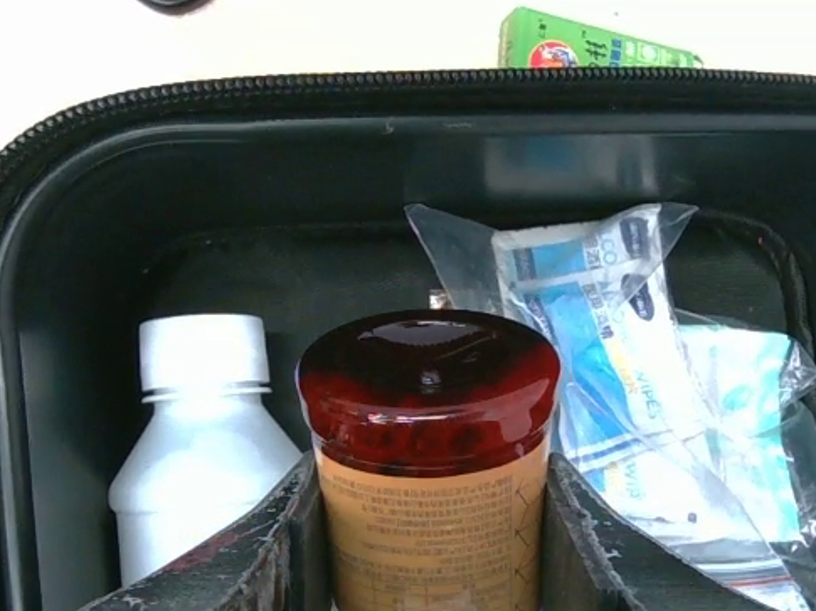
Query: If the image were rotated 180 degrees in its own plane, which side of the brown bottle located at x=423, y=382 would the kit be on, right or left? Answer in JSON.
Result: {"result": "right"}
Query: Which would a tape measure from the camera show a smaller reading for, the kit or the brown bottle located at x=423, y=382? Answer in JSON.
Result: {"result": "the brown bottle"}
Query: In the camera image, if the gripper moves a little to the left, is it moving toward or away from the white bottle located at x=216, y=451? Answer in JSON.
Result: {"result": "toward"}
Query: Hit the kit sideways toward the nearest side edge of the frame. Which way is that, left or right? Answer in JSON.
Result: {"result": "left"}
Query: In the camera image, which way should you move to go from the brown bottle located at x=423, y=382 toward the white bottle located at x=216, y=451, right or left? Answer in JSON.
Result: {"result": "left"}
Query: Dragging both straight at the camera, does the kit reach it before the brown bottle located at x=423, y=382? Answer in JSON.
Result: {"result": "no"}
